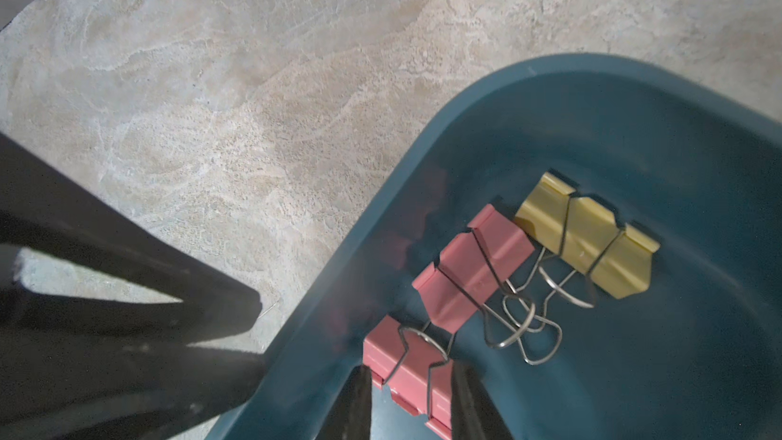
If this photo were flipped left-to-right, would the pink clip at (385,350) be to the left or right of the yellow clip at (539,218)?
right
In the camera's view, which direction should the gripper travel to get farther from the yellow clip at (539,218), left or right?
left
